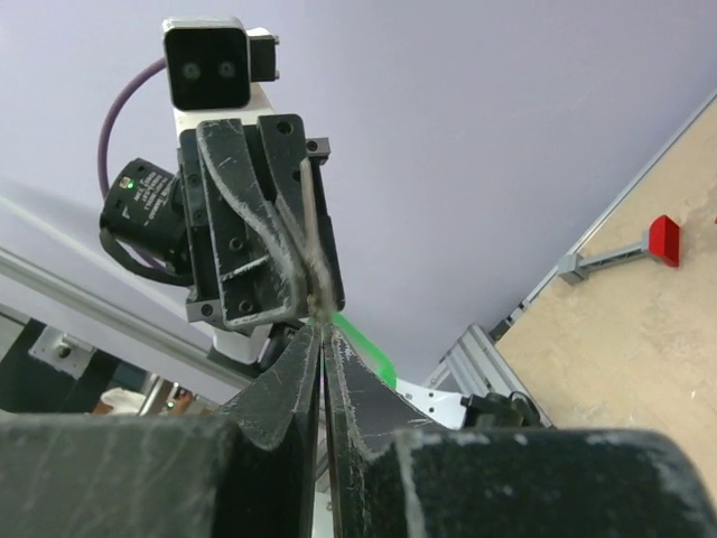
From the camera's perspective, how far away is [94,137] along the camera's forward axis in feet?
2.432

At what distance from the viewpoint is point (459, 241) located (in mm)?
838

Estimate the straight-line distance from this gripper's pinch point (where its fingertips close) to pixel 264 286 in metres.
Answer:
0.075

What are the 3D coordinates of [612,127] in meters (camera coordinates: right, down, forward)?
(0.385, -0.216, 0.769)

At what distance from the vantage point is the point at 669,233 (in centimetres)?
64.0

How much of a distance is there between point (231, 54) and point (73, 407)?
1056mm

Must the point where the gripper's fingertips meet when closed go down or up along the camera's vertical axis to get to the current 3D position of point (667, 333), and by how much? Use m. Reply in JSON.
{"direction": "down", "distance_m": 0.048}

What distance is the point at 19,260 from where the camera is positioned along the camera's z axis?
26.76 inches

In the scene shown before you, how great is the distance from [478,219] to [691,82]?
355mm

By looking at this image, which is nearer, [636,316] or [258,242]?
[258,242]

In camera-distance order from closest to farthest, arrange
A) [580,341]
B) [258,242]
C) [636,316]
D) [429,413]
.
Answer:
[258,242], [429,413], [636,316], [580,341]

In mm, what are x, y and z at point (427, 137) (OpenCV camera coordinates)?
(105, -202, 761)

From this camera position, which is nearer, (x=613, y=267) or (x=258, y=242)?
(x=258, y=242)

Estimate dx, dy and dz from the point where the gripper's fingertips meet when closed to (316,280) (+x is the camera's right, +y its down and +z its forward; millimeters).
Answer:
(-1, -24, 17)

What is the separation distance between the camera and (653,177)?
2.438ft

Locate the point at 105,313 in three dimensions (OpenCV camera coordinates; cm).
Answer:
(-39.4, 6.9, 72.9)

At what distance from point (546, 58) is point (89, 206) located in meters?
0.757

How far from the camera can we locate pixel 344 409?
8.4 centimetres

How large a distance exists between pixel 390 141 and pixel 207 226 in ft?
1.868

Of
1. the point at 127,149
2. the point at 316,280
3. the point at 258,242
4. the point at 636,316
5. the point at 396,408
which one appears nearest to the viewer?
the point at 396,408

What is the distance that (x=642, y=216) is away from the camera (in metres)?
0.725

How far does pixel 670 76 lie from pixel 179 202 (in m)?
0.757

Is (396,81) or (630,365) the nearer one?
(630,365)

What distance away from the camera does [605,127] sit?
2.521ft

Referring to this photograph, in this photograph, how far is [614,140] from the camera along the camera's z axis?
77.6 centimetres

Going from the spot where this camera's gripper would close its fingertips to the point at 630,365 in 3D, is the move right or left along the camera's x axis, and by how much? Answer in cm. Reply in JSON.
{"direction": "right", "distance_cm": 34.5}

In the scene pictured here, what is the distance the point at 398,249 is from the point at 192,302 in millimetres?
624
